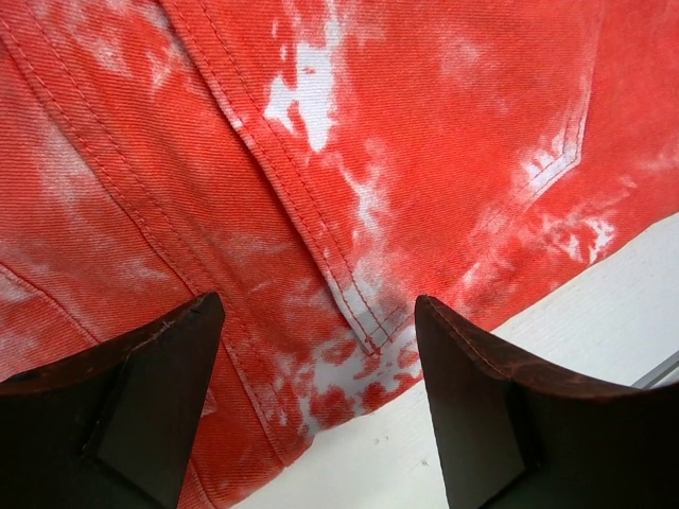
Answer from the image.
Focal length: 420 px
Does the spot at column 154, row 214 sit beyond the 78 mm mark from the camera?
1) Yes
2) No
1
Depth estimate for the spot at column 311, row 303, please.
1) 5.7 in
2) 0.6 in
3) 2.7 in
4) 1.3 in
1
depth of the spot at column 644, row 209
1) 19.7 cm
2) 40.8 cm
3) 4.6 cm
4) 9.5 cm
1
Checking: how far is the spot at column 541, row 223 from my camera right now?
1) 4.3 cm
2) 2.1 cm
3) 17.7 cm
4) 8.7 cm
3
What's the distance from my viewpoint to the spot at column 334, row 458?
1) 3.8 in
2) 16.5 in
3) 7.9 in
3
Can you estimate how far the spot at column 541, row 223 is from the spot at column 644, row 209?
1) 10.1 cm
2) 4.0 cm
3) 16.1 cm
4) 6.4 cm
4
